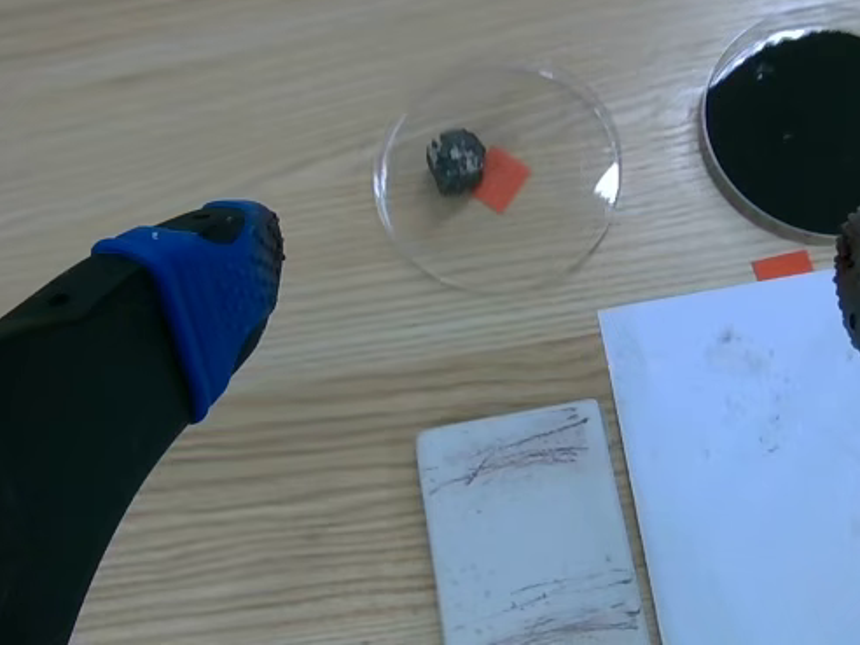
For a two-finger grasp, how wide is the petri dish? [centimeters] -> 9.4 centimetres
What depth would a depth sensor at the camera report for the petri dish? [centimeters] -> 26.2 centimetres
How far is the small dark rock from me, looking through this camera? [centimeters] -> 24.1 centimetres
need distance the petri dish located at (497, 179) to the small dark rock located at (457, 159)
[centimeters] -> 2.6 centimetres
